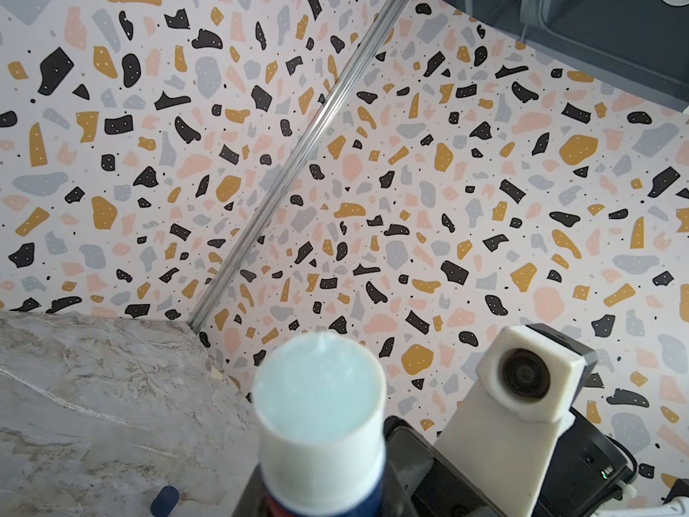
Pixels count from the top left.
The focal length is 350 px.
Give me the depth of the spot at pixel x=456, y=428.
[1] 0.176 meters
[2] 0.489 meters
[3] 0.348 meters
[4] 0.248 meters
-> 1
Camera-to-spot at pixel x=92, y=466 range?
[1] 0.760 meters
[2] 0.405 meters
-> 2
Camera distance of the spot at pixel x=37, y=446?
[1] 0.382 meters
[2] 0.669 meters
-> 1
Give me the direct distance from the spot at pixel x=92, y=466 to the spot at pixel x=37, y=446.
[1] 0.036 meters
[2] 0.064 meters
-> 2
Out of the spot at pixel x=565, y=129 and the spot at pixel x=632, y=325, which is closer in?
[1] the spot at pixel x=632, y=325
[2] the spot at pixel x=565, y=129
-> 1
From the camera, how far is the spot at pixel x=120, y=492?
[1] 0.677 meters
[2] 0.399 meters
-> 2
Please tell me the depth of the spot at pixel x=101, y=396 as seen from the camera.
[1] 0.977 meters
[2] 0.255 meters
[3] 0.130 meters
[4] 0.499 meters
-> 4
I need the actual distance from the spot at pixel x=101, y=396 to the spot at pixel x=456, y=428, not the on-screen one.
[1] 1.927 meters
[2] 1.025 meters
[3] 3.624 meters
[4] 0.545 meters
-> 4
